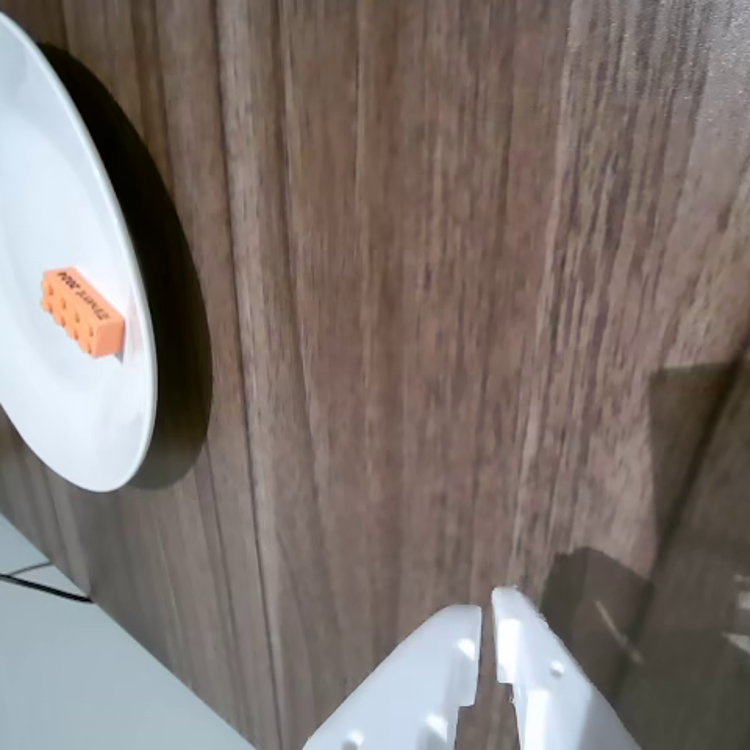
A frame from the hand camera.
Operator: Determine the physical width of the lego block near (x=83, y=310). Answer in a sentence.
Robot: For the lego block near (x=83, y=310), the width is 2.0 cm.
Operator: What's the spatial distance between the plate near (x=57, y=424) and the lego block near (x=83, y=310)? Answer in a sentence.
Robot: The distance of the plate near (x=57, y=424) from the lego block near (x=83, y=310) is about 9.4 cm.
Operator: How long is the lego block near (x=83, y=310), measured along its longest visible side? Answer in a sentence.
Robot: Taking its longest dimension, the lego block near (x=83, y=310) measures about 4.2 cm.
